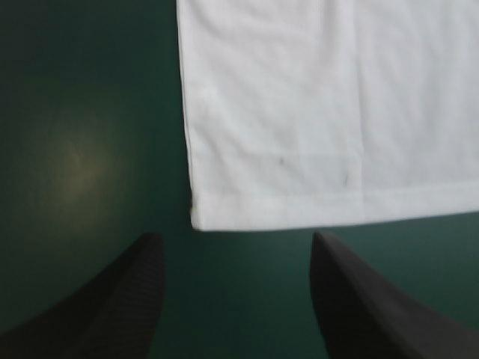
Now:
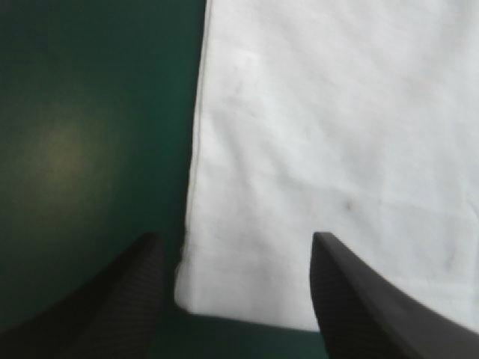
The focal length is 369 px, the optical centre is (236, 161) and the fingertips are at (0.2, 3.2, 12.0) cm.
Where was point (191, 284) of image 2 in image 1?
[199, 217]
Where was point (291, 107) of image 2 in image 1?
[239, 113]
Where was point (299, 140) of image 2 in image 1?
[247, 131]
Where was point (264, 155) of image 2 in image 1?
[228, 143]
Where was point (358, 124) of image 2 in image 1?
[279, 116]
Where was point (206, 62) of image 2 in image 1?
[186, 99]
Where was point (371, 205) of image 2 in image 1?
[294, 158]
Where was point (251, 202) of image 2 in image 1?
[225, 169]
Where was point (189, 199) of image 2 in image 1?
[190, 174]
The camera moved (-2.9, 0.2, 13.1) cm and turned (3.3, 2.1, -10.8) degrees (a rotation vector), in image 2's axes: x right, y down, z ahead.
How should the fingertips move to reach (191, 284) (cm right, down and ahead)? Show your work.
In image 1: (199, 217)
Lens distortion: small
Corrected for the turn = (199, 217) rotated by (-3.3, -2.1, 10.8) degrees = (173, 230)
Disparity in y = 230 - 284 = -54 px
Pixels from centre = 230 - 161 = 69 px
Depth = (focal length · move down - pixels from centre · move ahead) / disparity = (369 · 0.2 - 69 · 13.1) / (-54) = (73.8 - 903.9) / (-54) = -830.1 / (-54) = 15.4 cm
Right of the camera = (x - centre x) · depth / focal length = (191 - 236) · 15.4 / 369 = -1.9 cm
Down from the camera = (y - centre y) · depth / focal length = (284 - 161) · 15.4 / 369 = 5.1 cm
From the fingertips = (right, down, depth) - fingertips = (-1.9, 5.1, 15.4) - (0.2, 3.2, 12.0) = (-2.1, 1.9, 3.4) cm
Between the fingers? no
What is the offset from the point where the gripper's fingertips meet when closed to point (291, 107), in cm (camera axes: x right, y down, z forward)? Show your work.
In image 1: (239, 113)
Lens distortion: small
Corrected for the turn = (239, 113) rotated by (-3.3, -2.1, 10.8) degrees = (232, 134)
Disparity in x = 232 - 291 = -59 px
Pixels from centre = 232 - 236 = -4 px
Depth = (focal length · move right - pixels from centre · move ahead) / disparity = (369 · (-2.9) - (-4) · 13.1) / (-59) = (-1070.1 - (-52.4)) / (-59) = -1017.7 / (-59) = 17.2 cm
Right of the camera = (x - centre x) · depth / focal length = (291 - 236) · 17.2 / 369 = 2.6 cm
Down from the camera = (y - centre y) · depth / focal length = (107 - 161) · 17.2 / 369 = -2.5 cm
From the fingertips = (right, down, depth) - fingertips = (2.6, -2.5, 17.2) - (0.2, 3.2, 12.0) = (2.4, -5.7, 5.2) cm
Between the fingers? no
